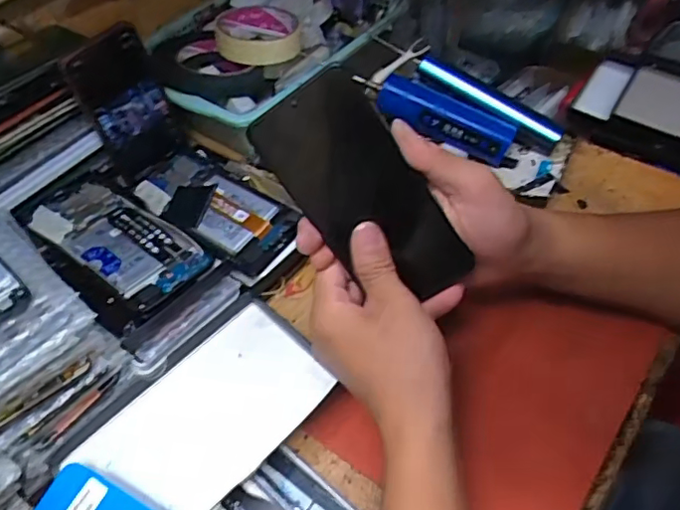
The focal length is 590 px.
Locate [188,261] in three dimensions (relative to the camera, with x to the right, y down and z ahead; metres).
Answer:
(-0.118, 0.006, 0.454)

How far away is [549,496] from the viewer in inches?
14.64

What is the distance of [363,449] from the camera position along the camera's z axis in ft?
1.284

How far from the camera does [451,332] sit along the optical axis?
1.403 feet

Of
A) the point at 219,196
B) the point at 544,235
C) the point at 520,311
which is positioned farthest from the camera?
the point at 219,196

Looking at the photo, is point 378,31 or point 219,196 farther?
point 378,31

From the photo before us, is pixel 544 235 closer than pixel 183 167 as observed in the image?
Yes

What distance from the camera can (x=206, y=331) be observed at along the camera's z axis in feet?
1.401

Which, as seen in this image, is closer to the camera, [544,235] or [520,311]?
[544,235]

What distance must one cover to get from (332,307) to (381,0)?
413mm

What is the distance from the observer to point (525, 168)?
544 mm

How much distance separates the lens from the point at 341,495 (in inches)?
14.67

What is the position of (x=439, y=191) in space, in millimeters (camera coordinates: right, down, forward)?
(61, -39, 358)

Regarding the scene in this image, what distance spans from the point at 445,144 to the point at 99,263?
1.051 feet

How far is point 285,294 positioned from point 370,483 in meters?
0.167

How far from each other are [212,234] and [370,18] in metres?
0.311

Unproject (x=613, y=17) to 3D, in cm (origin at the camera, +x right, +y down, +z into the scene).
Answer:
(35.9, -31.1, 78.0)

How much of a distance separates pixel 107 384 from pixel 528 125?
0.411 meters

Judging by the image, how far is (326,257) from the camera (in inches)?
14.73

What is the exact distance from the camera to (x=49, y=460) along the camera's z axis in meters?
0.377

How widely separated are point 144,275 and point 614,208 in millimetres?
396

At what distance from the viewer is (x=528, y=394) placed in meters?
0.410

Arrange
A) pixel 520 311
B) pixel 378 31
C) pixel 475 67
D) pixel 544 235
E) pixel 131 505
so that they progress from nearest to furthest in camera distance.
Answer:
pixel 131 505
pixel 544 235
pixel 520 311
pixel 378 31
pixel 475 67
